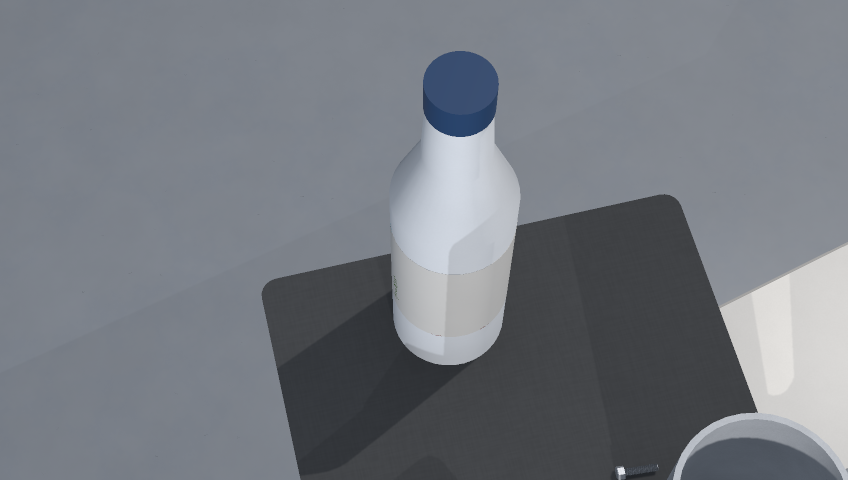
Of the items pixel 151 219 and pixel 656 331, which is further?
pixel 151 219

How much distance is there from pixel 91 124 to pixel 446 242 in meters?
0.979

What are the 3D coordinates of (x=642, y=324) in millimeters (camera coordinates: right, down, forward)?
(119, 46, 750)

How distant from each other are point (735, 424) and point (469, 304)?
138 millimetres

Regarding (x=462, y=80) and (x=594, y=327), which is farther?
(x=594, y=327)

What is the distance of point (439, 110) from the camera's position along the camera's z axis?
541mm

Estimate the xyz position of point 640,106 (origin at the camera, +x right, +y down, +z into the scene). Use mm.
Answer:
(239, -147, 1522)

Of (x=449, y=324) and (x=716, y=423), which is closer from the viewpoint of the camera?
(x=716, y=423)

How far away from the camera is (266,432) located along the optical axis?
135.2 cm

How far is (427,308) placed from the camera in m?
0.677

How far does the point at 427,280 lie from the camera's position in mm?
647

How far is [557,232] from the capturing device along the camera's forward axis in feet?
2.542

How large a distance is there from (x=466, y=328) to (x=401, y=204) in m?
0.106

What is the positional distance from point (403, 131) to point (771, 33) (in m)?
0.437

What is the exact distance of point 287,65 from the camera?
154.3cm

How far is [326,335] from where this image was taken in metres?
0.746

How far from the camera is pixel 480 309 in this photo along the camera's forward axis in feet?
2.234
